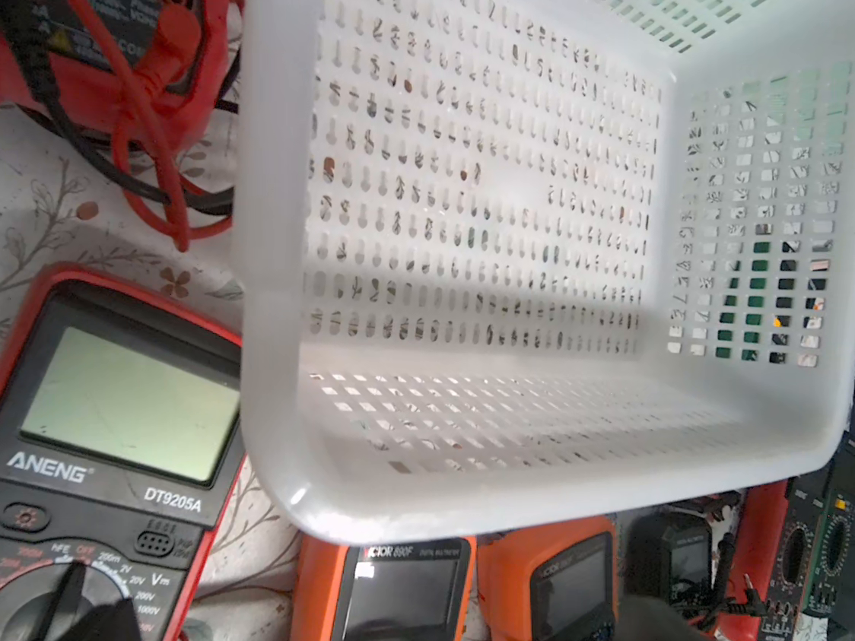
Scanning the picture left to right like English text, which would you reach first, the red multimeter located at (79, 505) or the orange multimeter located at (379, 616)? the red multimeter
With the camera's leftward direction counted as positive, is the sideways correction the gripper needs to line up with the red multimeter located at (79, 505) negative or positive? positive
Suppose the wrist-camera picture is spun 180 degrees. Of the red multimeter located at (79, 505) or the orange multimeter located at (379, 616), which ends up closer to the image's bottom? the red multimeter
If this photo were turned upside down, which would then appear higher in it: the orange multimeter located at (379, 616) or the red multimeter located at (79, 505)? the orange multimeter
